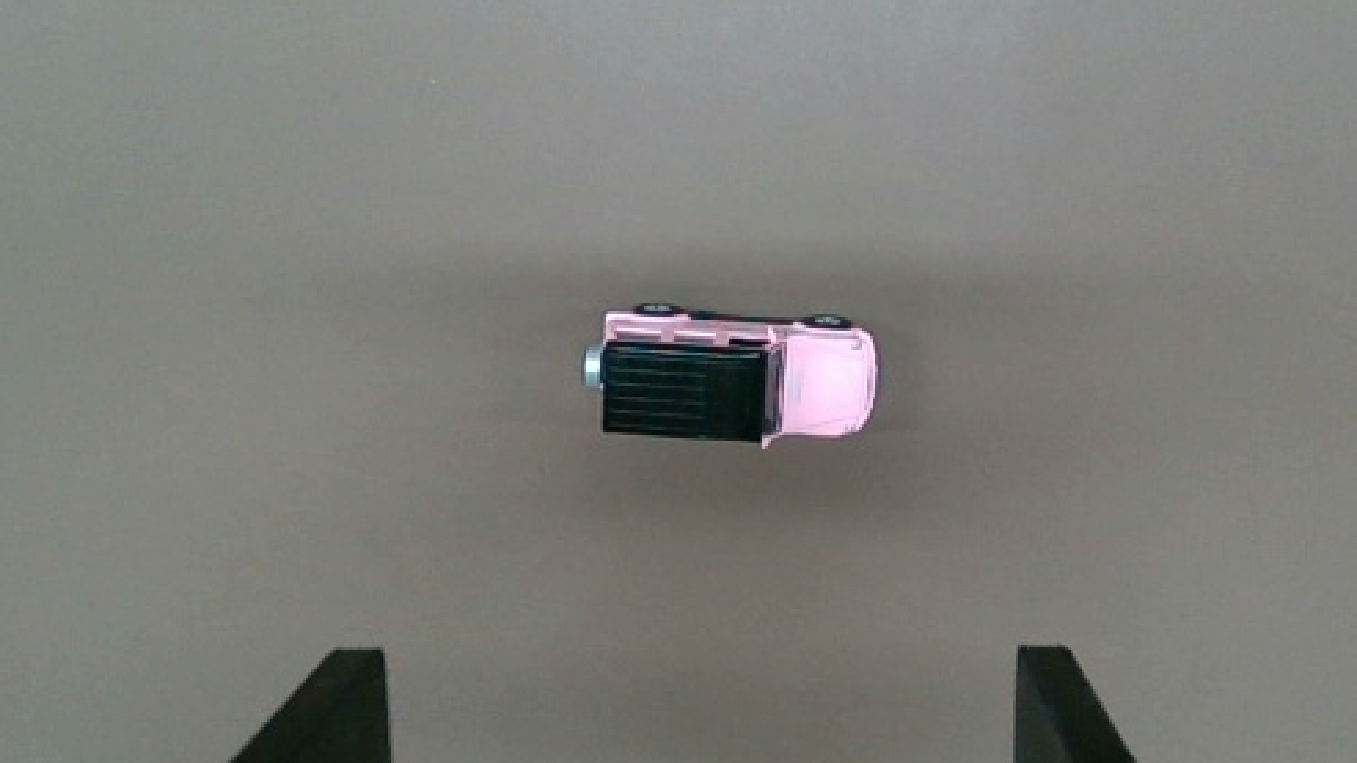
Operator: Width of the pink jeep toy seen at (672, 370) please. (Unit: cm)
Robot: 5.4
Operator: The pink jeep toy seen at (672, 370) — how long is it (cm)?
Robot: 12.8
